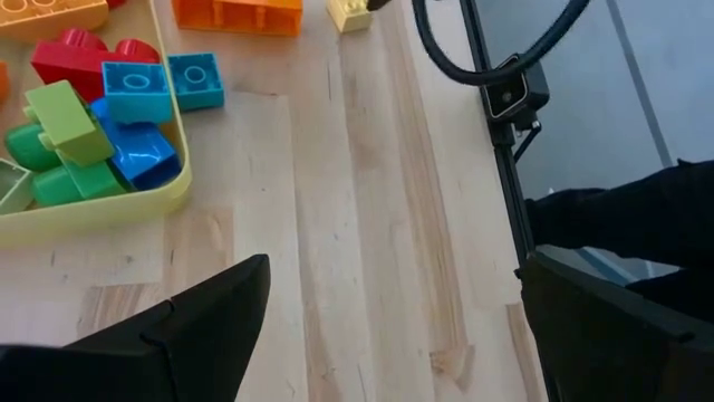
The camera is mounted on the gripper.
The estimated depth of the spot at pixel column 182, row 297 from the camera is 7.7 centimeters.
Seen from the camera, the spot at pixel column 531, row 383 lies at a depth of 27.9 centimeters.
In this image, the depth of the spot at pixel column 219, row 245 is roughly 24.3 centimeters.
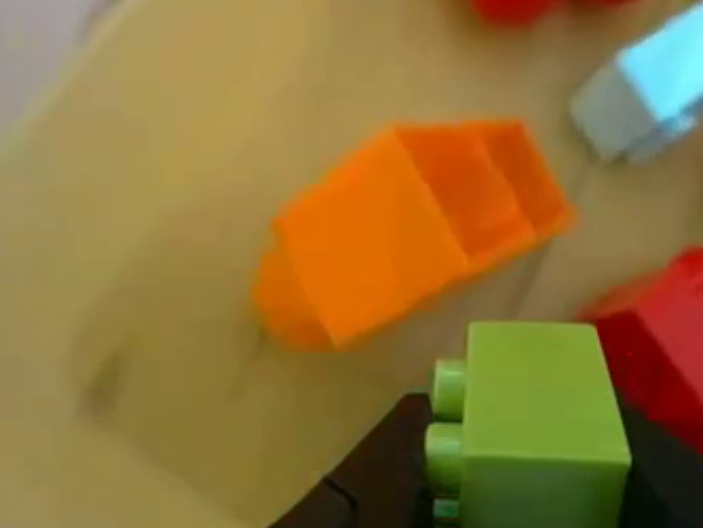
The estimated depth of the spot at pixel column 45, row 216 from the camera is 17.6 centimeters.
Seen from the camera, the spot at pixel column 579, row 136 lies at a depth of 18.9 centimeters.
In this image, the depth of the spot at pixel column 9, row 144 is roughly 17.9 centimeters.
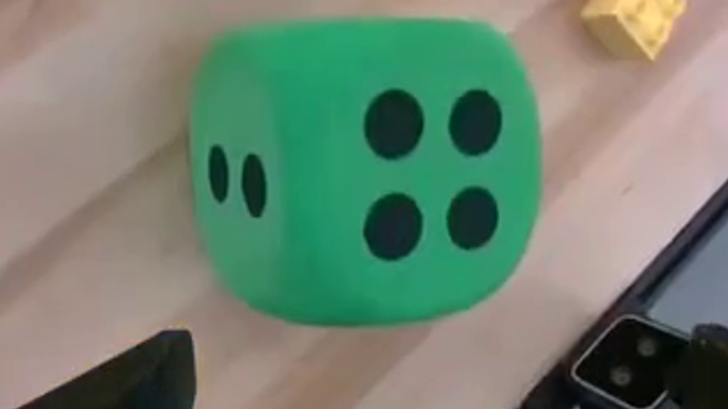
The estimated depth of the spot at pixel column 599, row 229 from the camera is 34.2 centimeters.
Seen from the camera, the spot at pixel column 211, row 47 lies at a depth of 24.0 centimeters.
In this image, the depth of the spot at pixel column 296, row 234 is roughly 18.1 centimeters.
